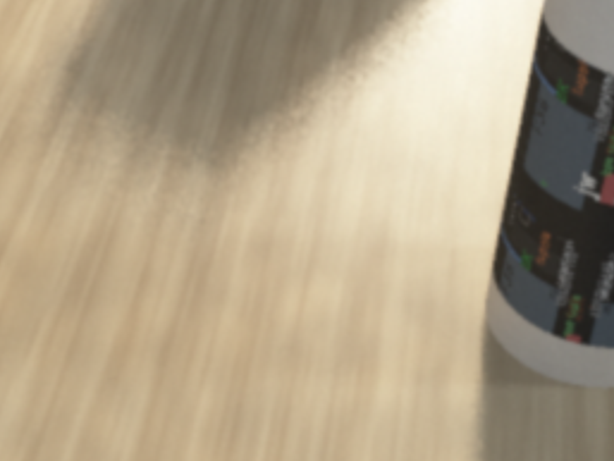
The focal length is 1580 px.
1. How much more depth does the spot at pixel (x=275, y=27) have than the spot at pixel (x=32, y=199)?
3.4 inches
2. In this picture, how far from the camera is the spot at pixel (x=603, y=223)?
15.7 inches
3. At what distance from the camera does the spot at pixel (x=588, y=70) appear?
14.9 inches
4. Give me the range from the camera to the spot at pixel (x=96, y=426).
16.2 inches
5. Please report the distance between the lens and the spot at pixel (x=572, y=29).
14.9 inches
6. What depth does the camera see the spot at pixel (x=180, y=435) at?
16.1 inches
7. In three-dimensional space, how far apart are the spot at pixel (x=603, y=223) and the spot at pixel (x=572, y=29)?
2.1 inches
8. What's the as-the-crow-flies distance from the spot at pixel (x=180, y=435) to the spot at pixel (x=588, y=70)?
5.5 inches
